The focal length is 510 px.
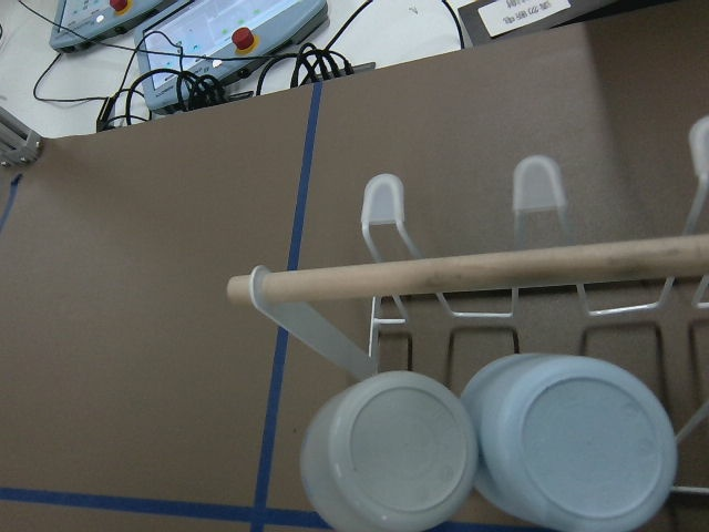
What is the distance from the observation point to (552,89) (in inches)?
16.60

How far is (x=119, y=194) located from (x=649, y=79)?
0.513 meters

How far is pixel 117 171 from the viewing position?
0.572 meters

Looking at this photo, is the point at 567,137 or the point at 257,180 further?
the point at 257,180

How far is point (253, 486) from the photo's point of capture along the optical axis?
36.4 centimetres

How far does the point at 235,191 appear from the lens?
0.497 m

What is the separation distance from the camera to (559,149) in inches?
15.59

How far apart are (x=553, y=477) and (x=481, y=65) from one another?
385 millimetres

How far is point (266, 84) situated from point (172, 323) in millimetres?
392

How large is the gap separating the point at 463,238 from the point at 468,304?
5.5 centimetres

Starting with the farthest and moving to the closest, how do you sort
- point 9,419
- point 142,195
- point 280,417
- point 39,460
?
1. point 142,195
2. point 9,419
3. point 39,460
4. point 280,417

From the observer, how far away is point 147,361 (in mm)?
445

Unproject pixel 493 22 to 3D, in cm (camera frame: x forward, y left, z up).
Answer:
(52.1, -14.0, 24.6)

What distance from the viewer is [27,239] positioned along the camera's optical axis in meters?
0.576

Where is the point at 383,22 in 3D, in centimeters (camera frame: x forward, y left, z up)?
(68.2, -3.7, 32.2)

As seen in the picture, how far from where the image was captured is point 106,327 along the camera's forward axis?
478mm

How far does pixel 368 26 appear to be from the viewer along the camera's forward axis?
0.691 meters

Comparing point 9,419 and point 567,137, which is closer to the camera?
point 567,137

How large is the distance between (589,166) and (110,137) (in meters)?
0.520

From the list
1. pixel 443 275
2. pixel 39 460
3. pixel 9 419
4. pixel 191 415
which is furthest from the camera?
pixel 9 419

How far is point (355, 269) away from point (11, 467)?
1.384 ft

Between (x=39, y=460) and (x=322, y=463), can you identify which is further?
(x=39, y=460)

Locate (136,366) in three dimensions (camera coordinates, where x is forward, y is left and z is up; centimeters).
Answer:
(44.6, 19.1, -8.9)
